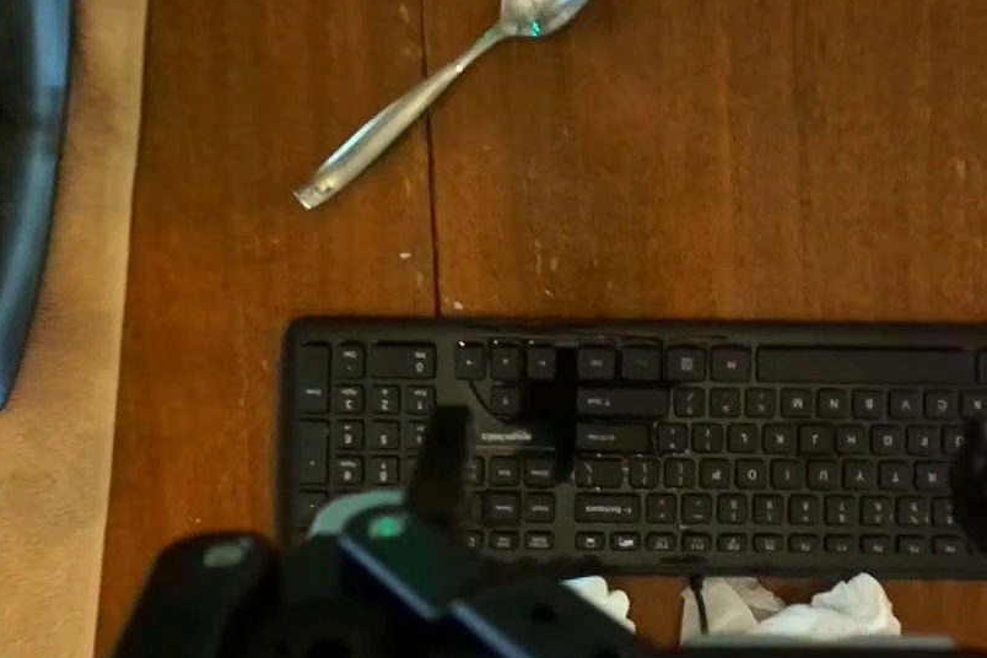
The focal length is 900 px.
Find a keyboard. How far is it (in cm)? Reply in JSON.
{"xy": [696, 446], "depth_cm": 47.8}
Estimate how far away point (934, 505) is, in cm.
47.5
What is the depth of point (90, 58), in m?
0.485
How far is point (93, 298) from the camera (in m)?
0.496
